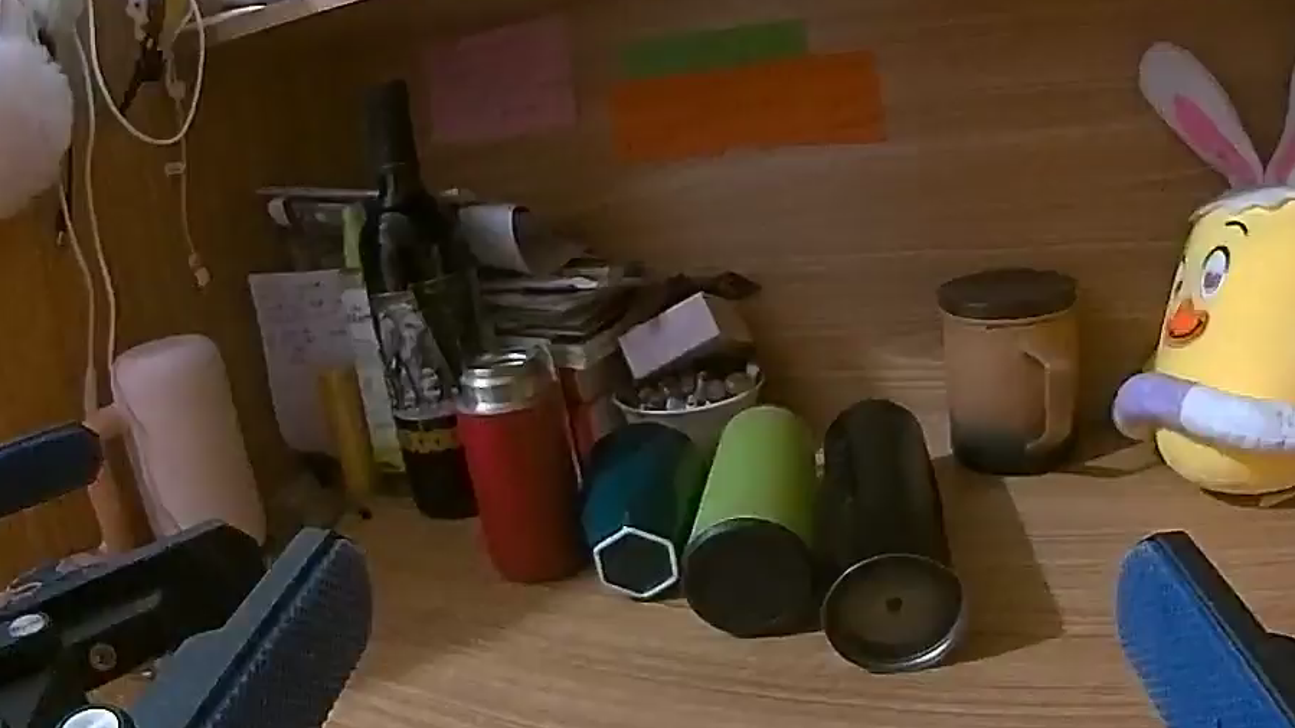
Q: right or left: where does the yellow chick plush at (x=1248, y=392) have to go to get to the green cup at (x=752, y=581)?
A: Left.
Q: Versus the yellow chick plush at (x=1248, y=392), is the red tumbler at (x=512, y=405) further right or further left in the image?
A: Left.
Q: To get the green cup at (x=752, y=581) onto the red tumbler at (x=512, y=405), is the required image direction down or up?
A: Up.
